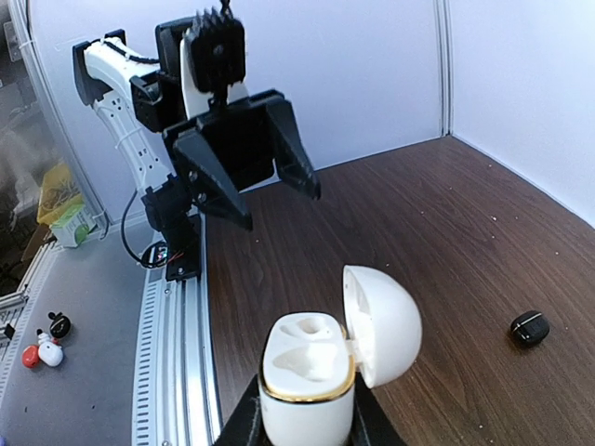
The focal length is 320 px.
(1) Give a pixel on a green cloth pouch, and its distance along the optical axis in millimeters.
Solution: No green cloth pouch visible
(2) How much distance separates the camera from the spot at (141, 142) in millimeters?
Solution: 477
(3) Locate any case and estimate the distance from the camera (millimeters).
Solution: (307, 373), 62 millimetres
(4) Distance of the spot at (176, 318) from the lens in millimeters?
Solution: 460
